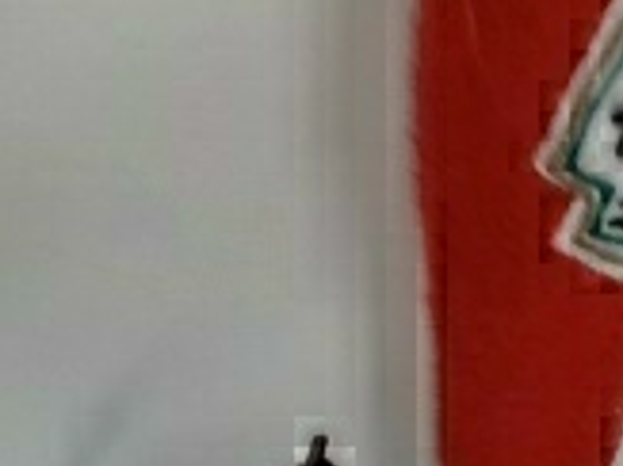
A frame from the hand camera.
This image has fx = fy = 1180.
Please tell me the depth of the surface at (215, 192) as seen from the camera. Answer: 28.2 centimeters
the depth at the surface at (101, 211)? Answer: 28.5 centimeters
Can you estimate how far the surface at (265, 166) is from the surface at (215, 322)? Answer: 3.9 centimeters
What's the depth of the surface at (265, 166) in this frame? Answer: 28.1 centimeters
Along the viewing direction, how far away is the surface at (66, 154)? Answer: 28.6 centimeters
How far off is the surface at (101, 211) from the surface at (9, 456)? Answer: 6.2 centimeters
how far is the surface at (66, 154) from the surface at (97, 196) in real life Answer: 1.2 centimeters
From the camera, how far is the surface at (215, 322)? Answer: 27.9 centimeters
